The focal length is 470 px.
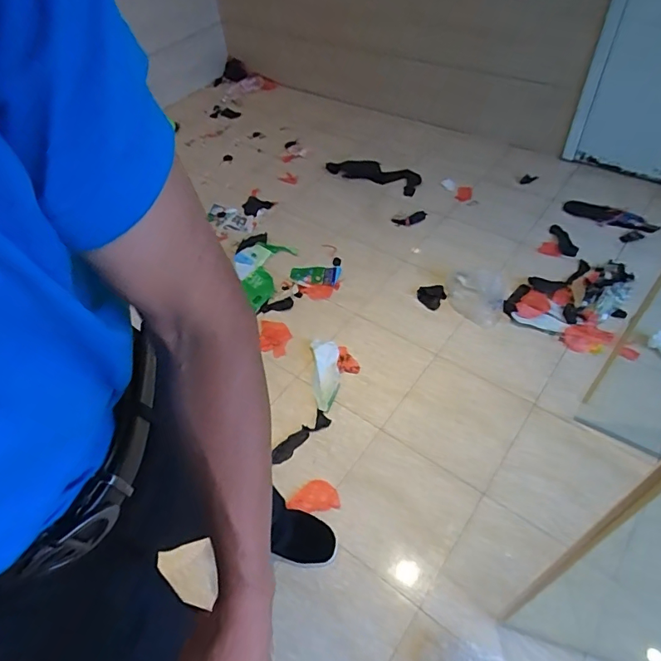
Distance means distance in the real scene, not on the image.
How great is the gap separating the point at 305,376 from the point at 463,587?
25.93 inches

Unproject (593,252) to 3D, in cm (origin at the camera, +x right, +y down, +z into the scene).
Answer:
(76.6, -22.6, 135.9)

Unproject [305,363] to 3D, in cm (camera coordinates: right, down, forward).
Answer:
(-7.5, 9.7, 137.8)

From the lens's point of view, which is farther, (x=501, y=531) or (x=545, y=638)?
(x=501, y=531)

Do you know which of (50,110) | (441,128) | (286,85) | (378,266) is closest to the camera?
(50,110)

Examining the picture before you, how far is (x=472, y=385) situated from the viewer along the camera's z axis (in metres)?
1.249

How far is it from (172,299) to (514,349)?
3.850ft

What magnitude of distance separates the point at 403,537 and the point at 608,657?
419mm

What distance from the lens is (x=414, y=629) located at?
0.930 meters

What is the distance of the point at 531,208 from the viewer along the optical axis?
154.0 cm

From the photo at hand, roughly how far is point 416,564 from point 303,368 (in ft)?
1.957

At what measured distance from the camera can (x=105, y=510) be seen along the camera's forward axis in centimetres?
33.0

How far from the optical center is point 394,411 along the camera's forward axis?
4.087ft

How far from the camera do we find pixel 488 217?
156.7cm

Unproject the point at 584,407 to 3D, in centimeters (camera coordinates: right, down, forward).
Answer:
(61.7, 18.7, 113.3)

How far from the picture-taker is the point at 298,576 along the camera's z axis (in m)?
1.015

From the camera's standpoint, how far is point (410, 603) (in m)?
0.964

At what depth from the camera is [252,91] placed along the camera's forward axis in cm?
217.6

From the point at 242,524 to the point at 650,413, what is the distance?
3.692ft

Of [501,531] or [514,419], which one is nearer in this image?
[501,531]

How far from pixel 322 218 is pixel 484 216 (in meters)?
0.579

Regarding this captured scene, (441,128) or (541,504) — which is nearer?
(541,504)

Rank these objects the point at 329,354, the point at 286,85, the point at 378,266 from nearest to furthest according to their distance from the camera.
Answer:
the point at 329,354
the point at 378,266
the point at 286,85
